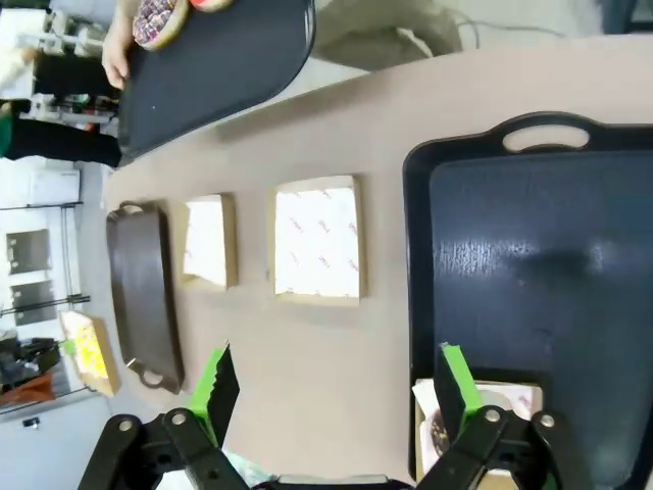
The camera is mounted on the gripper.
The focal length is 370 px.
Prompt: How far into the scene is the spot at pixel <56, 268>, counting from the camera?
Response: About 3.12 m from the camera.

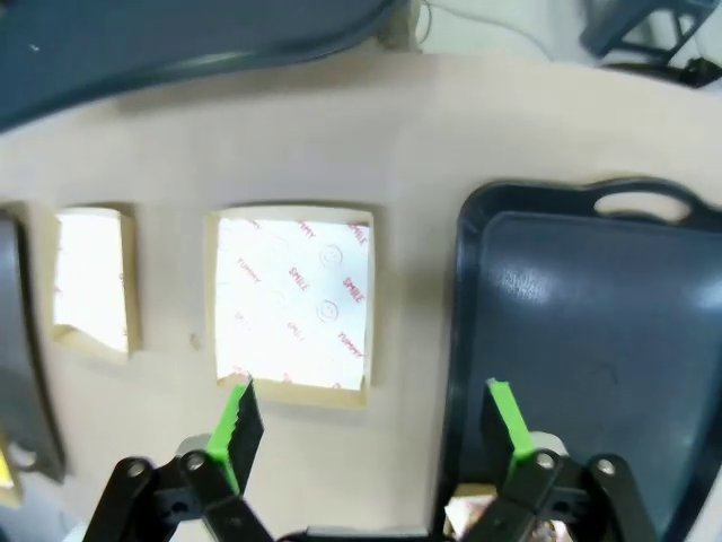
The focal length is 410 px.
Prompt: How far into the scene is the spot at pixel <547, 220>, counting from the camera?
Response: About 0.27 m from the camera.

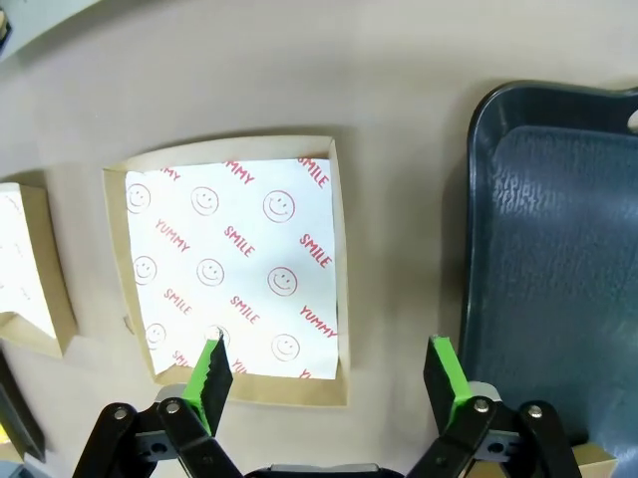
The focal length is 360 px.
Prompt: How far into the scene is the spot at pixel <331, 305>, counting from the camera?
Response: About 0.20 m from the camera.

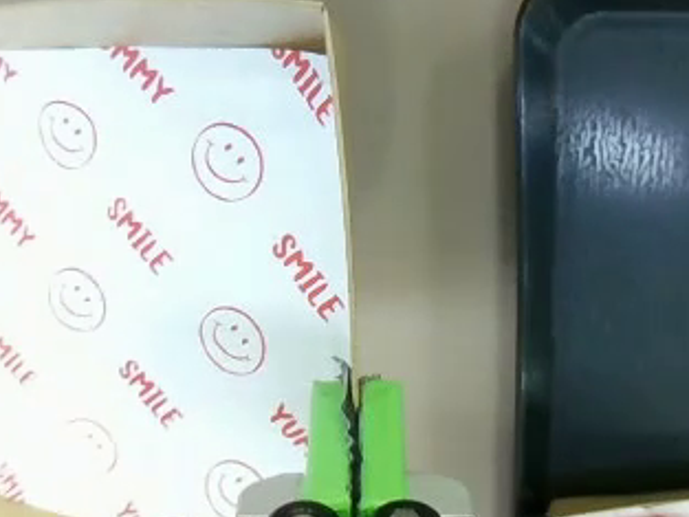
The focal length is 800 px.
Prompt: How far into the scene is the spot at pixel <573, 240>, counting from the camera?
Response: About 0.34 m from the camera.

